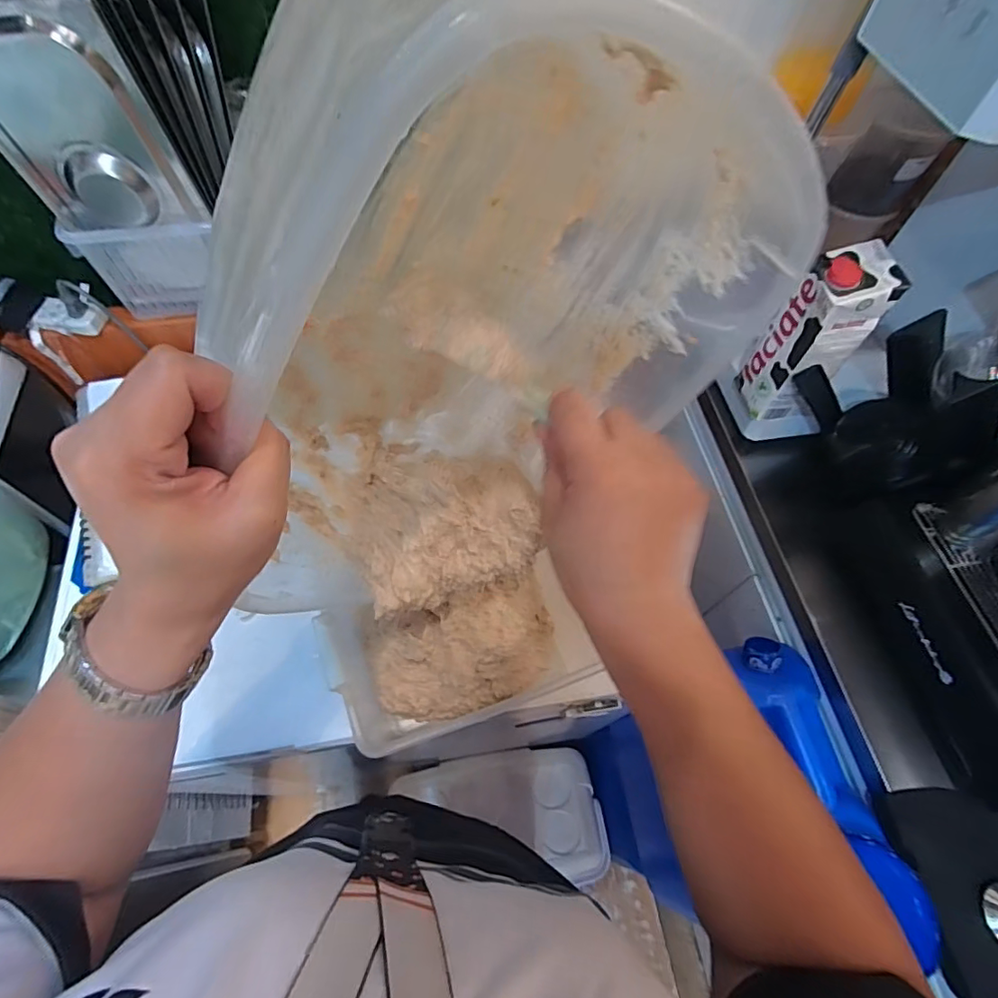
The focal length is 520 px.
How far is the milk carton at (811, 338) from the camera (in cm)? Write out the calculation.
Edges: (887, 248), (740, 425)
Physical size ≈ 27.5 cm
Apparent size = √((887 − 740)² + (425 − 248)²) = 230 px
Distance = focal length × physical size / apparent size = 520 × 27.5 / 230 = 62.2 cm
